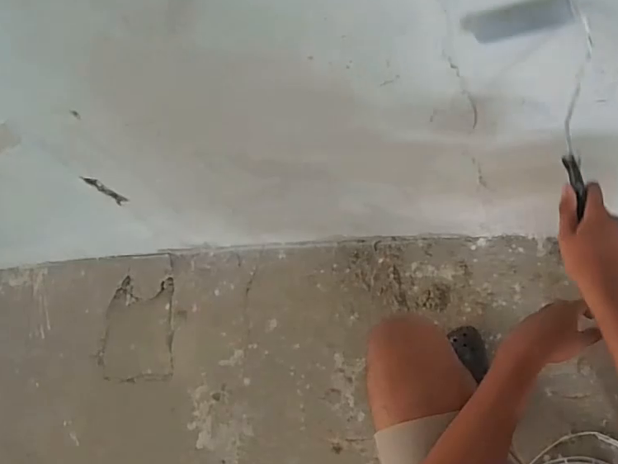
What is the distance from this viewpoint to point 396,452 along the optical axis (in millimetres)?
529

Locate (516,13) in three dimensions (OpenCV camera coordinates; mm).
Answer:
(208, -249, 494)

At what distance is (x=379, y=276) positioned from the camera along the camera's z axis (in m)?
1.163

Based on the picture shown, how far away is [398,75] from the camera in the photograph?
2.131ft

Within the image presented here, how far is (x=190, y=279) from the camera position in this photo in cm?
139.3

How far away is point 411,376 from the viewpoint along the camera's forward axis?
0.515 m

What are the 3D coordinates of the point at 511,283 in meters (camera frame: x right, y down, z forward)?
(0.440, 0.111, 1.036)

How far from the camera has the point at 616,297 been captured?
44.5 cm

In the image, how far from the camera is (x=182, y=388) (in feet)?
4.167

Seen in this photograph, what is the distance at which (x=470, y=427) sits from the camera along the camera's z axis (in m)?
0.433

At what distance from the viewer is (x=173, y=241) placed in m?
1.422
